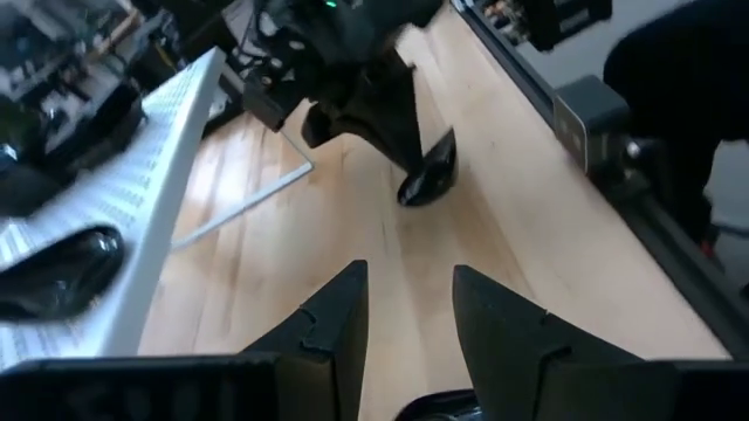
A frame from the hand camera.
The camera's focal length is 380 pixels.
> If the camera pans right, will the white perforated board at x=125, y=197 drift toward the middle of the frame?
no
> Would the right arm have the shorter reach to the white perforated board at x=125, y=197, if arms stood at the photo's left and right edges?
no
